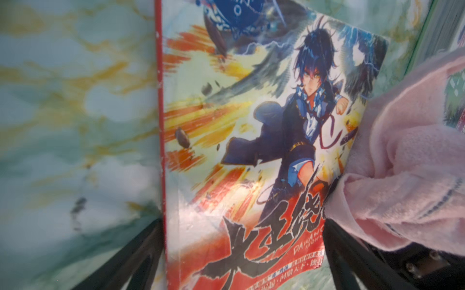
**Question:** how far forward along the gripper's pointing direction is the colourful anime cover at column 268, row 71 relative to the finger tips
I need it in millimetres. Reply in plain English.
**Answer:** The along-axis distance from the fingertips to the colourful anime cover at column 268, row 71 works out to 37 millimetres.

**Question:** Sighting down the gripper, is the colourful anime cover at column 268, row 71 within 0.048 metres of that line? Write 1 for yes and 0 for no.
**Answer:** 0

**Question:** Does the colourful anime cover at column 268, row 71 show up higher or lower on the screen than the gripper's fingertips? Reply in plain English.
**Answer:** The colourful anime cover at column 268, row 71 is higher in the shot.

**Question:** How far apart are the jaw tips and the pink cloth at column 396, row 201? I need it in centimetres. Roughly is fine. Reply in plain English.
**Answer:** The gap from the gripper tips to the pink cloth at column 396, row 201 is around 10 centimetres.

